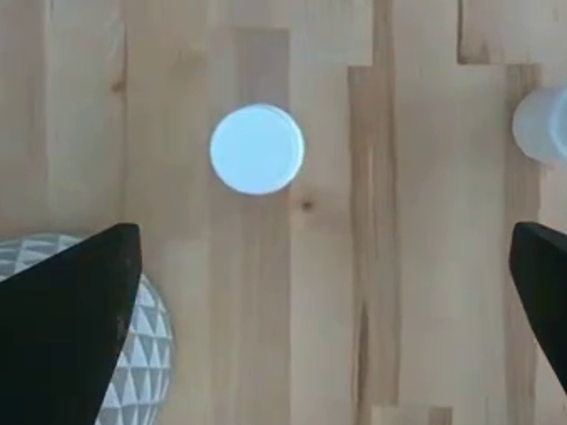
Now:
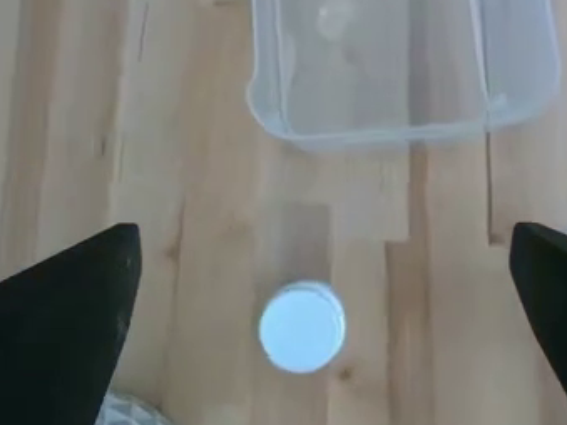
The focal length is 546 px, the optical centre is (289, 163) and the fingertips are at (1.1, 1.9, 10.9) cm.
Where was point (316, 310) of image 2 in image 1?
[273, 128]
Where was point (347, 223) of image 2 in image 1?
[307, 47]
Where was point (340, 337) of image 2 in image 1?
[299, 158]
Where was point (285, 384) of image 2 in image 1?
[243, 211]
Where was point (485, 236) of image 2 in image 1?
[454, 55]
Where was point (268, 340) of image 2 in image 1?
[219, 160]
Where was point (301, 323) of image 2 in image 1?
[258, 139]
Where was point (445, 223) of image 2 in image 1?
[411, 43]
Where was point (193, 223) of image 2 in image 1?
[138, 55]
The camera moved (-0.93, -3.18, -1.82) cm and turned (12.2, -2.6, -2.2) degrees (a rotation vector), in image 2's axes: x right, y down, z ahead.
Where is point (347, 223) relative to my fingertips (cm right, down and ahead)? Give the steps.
Same point in image 1: (307, 47)
Lens distortion: small
Corrected for the turn = (307, 47) rotated by (-12.2, 2.6, 2.2) degrees = (333, 166)
Parallax in y = 166 − 223 = -57 px
Pixels from centre = 166 − 163 = 3 px
Depth = (focal length × move down − pixels from centre × move ahead) / parallax = (546 × (-3.18) − 3 × (-1.82)) / (-57) = (-1736.28 − (-5.46)) / (-57) = -1730.82 / (-57) = 30.4 cm
Right of the camera = (x − centre x) × depth / focal length = (347 − 289) × 30.4 / 546 = 3.2 cm
Down from the camera = (y − centre y) × depth / focal length = (223 − 163) × 30.4 / 546 = 3.3 cm
Offset = (right, down, depth) − fingertips = (3.2, 3.3, 30.4) − (1.1, 1.9, 10.9) = (2.1, 1.4, 19.5) cm
Between the fingers? no
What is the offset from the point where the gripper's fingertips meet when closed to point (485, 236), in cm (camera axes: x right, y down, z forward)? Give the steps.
Same point in image 1: (454, 55)
Lens distortion: small
Corrected for the turn = (454, 55) rotated by (-12.2, 2.6, 2.2) degrees = (480, 179)
Parallax in y = 179 − 236 = -57 px
Pixels from centre = 179 − 163 = 16 px
Depth = (focal length × move down − pixels from centre × move ahead) / parallax = (546 × (-3.18) − 16 × (-1.82)) / (-57) = (-1736.28 − (-29.12)) / (-57) = -1707.16 / (-57) = 30.0 cm
Right of the camera = (x − centre x) × depth / focal length = (485 − 289) × 30.0 / 546 = 10.8 cm
Down from the camera = (y − centre y) × depth / focal length = (236 − 163) × 30.0 / 546 = 4.0 cm
Offset = (right, down, depth) − fingertips = (10.8, 4.0, 30.0) − (1.1, 1.9, 10.9) = (9.7, 2.1, 19.1) cm
Between the fingers? no
